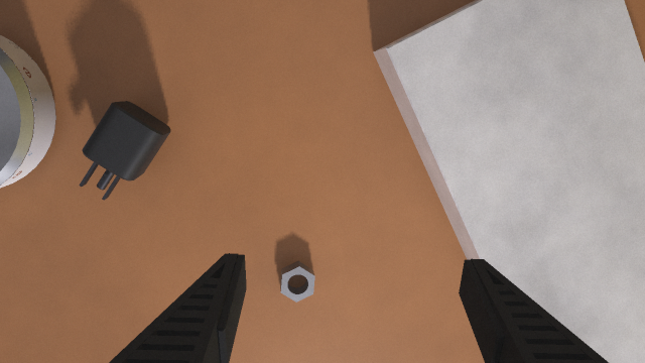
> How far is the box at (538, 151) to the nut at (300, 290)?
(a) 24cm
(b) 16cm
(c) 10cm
b
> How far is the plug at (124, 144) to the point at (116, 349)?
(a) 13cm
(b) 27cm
a
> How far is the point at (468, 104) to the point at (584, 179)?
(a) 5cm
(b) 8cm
b
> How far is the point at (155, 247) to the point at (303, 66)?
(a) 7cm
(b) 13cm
b
